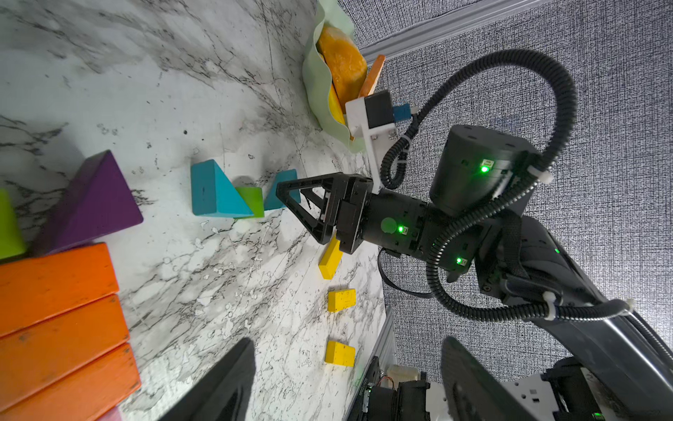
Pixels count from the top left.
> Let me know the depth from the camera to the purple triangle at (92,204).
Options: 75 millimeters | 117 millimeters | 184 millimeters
117 millimeters
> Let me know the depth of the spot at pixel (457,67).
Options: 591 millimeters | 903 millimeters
591 millimeters
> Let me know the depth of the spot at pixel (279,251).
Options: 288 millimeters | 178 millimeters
288 millimeters
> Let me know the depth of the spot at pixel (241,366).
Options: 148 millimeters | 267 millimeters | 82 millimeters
82 millimeters
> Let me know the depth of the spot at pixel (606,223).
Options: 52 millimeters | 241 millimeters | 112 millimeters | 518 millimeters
518 millimeters
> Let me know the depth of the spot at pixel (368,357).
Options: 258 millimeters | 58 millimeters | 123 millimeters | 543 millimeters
543 millimeters
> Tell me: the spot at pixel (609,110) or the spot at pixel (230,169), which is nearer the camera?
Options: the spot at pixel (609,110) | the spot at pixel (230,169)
the spot at pixel (230,169)
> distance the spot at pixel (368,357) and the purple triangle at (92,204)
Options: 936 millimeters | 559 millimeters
559 millimeters
